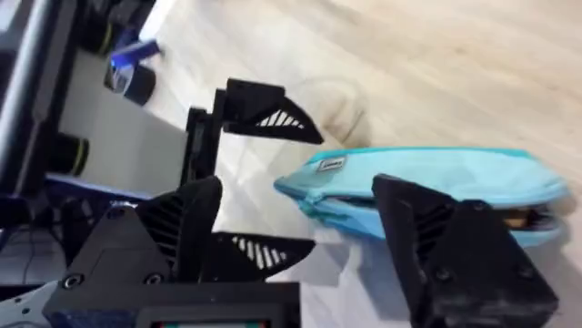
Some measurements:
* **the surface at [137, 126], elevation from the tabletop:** 22.9 cm
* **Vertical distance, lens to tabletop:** 32.6 cm
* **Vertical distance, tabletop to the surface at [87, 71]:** 26.8 cm
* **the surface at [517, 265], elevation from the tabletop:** 21.7 cm
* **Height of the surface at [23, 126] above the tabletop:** 28.9 cm
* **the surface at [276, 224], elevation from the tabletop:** 0.0 cm
